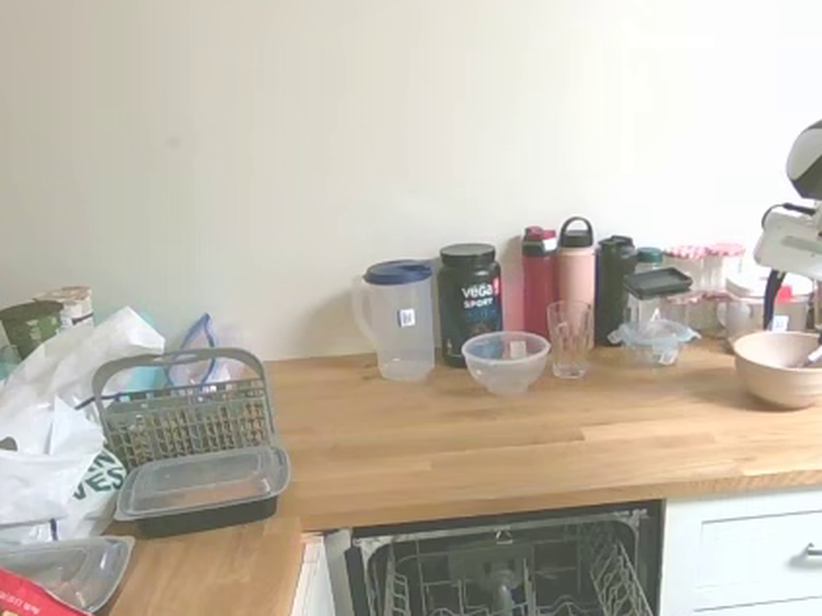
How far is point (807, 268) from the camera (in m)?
1.14
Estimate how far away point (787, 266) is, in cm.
114.9
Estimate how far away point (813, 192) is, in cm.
98.8
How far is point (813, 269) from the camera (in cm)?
114.2
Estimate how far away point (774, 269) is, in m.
1.16
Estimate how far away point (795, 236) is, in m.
1.13
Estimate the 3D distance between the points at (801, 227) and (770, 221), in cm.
4.5
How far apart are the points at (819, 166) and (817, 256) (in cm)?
21.0
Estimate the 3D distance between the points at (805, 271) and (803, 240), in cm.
4.7
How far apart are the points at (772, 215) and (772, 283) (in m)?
0.10
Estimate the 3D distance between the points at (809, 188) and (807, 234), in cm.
15.6
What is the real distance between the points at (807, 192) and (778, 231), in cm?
14.4
